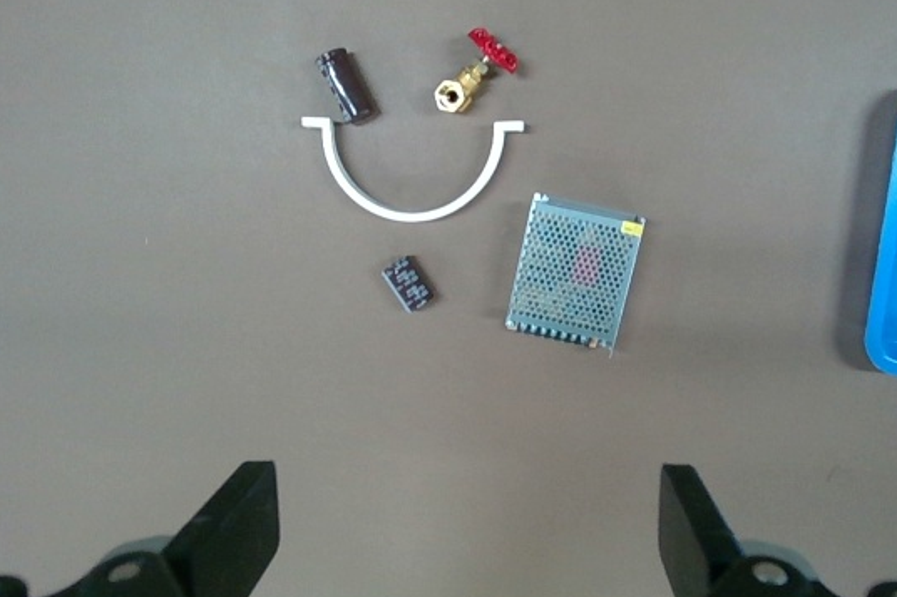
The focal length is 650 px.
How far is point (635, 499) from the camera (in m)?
0.647
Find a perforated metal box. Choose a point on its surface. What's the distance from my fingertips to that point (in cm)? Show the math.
Where the fingertips would meet: at (468, 499), depth ~ 16.4 cm
Perforated metal box: at (579, 248), depth ~ 57.7 cm
Forward = object depth - fingertip depth = 57.7 - 16.4 = 41.3 cm
Right of the fingertips ~ 7.3 cm
Down from the fingertips ~ -6.8 cm
Total distance = sqrt(forward**2 + right**2 + down**2) = sqrt(41.3**2 + 7.3**2 + (-6.8)**2) = 42.5 cm
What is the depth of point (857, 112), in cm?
58.9
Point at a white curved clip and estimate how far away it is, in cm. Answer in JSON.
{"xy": [509, 126], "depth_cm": 57.7}
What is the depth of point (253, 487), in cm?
13.7
